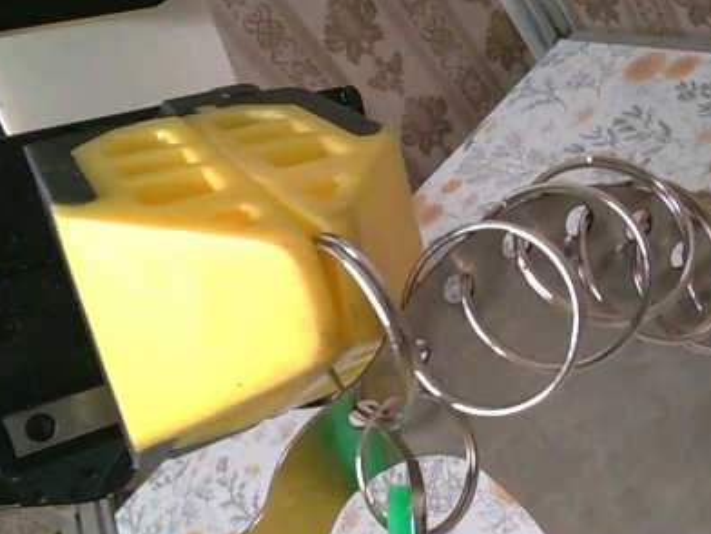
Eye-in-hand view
(1) between the surface at (133, 79) and the key @ (399, 522) which is further from camera
Solution: The surface at (133, 79).
(2) What's the distance between the surface at (298, 346) and the surface at (706, 187) (cm)? A rough figure will do. Write numbers in words.
Solution: Fifty-one centimetres.
(3) Estimate the distance from the camera to the surface at (623, 77). Answer in cm. A rough figure will do. Write numbers in words.
Solution: Sixty-seven centimetres.
(4) The surface at (298, 346) is how far from the camera (cm)? A rough figure will do. Write numbers in words.
Solution: Eight centimetres.
(5) Let me know whether the surface at (245, 129) is farther from the camera than 23 centimetres. (yes/no)
Solution: No.
(6) Where along the depth axis is the surface at (87, 113), counting from the camera (cm)? A rough figure will do. Write numbers in words.
Solution: Fifteen centimetres.
(7) is the surface at (6, 389) closer than 6 centimetres to the camera
(yes/no)
Solution: No.
